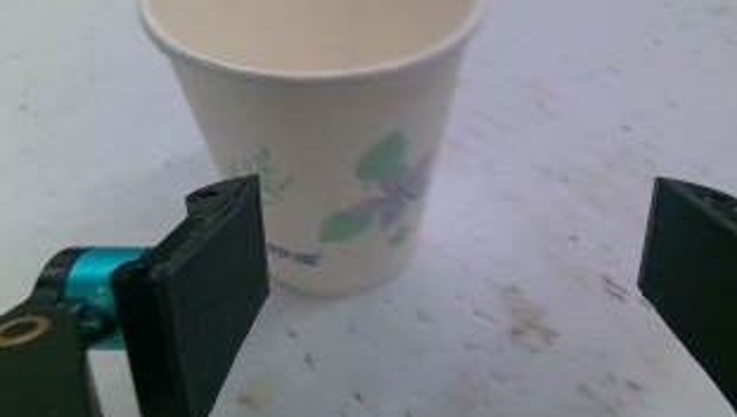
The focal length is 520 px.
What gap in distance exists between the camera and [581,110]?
0.693 ft

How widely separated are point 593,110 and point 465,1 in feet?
0.41

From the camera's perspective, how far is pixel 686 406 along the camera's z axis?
4.99 inches

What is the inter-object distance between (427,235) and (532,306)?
3.9 centimetres

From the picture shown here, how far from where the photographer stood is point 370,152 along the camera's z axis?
10.4cm

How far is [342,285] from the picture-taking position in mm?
145

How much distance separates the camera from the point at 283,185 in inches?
4.32

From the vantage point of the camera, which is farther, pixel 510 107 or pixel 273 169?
pixel 510 107

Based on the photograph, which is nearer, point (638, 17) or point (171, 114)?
point (171, 114)

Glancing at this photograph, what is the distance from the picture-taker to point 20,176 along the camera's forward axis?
0.18 m

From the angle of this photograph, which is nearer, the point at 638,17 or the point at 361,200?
the point at 361,200

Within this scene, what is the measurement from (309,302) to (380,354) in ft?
0.09

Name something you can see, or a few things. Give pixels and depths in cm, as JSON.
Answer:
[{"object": "upright paper cup", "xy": [313, 95], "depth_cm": 8.8}]

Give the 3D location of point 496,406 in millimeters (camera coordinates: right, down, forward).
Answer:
(32, 50, 128)

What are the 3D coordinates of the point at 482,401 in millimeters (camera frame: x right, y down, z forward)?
(29, 49, 129)

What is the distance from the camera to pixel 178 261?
0.226 ft

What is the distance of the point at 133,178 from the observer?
0.605ft

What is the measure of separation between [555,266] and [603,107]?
93 millimetres
